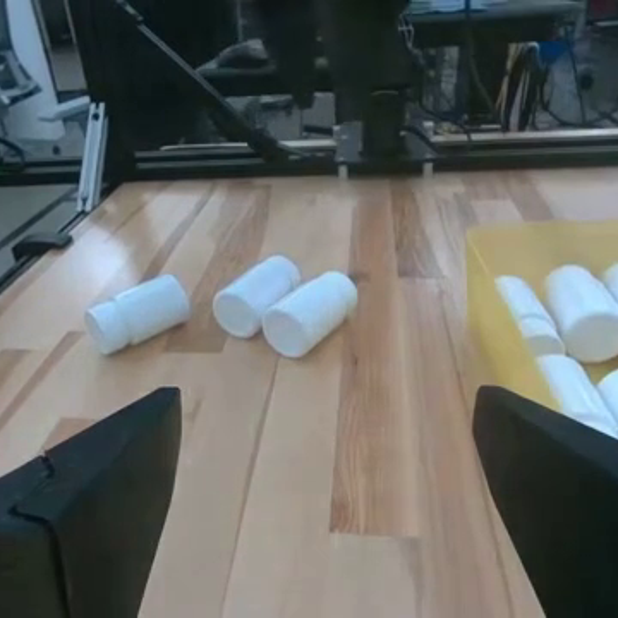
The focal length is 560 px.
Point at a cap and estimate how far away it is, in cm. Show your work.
Location: (109, 328)
Edge pixels: (98, 306), (116, 348)
Size in the image = √((116 - 98)² + (348 - 306)²) = 46 px
True size ≈ 3.3 cm
Distance = focal length · true size / size in the image = 560 · 3.3 / 46 = 40.2 cm
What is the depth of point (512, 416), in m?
0.090
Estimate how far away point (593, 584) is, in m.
0.071
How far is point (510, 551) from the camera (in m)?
0.254
